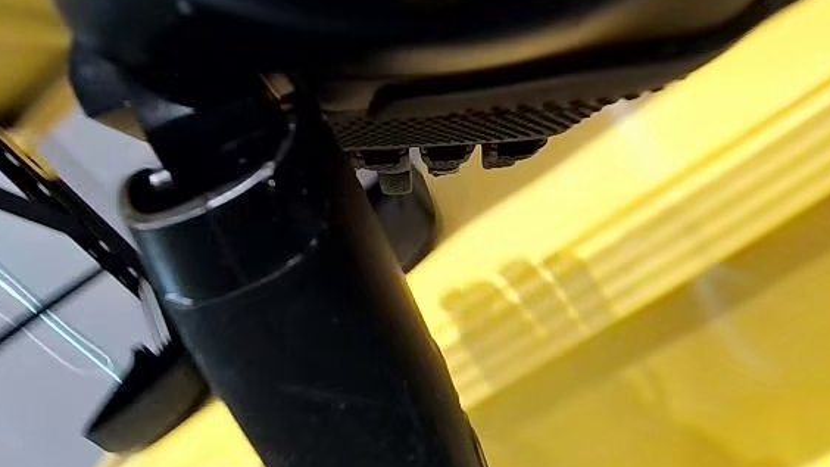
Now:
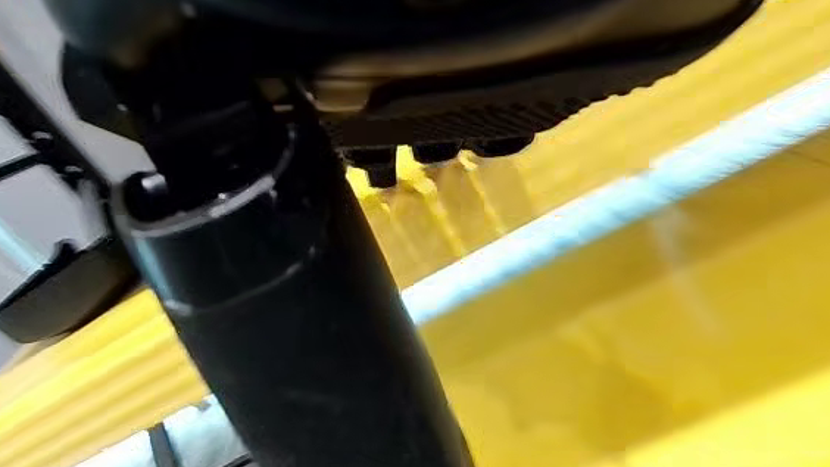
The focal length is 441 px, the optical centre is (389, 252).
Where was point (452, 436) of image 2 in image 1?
on the gripper
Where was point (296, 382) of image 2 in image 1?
on the gripper
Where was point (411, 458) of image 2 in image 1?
on the gripper
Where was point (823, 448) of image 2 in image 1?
out of view
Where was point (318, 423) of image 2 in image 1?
on the gripper
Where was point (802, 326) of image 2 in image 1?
out of view
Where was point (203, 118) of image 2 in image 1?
on the gripper
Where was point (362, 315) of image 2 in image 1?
on the gripper
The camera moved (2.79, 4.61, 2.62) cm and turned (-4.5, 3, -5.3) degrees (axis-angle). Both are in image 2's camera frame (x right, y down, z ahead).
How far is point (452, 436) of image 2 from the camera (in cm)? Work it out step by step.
Same point in image 1: it moves with the camera, so can't triangulate
Depth by eye ~ 7.8 cm
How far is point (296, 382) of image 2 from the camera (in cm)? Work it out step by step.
Same point in image 1: it moves with the camera, so can't triangulate
Depth by eye ~ 6.5 cm
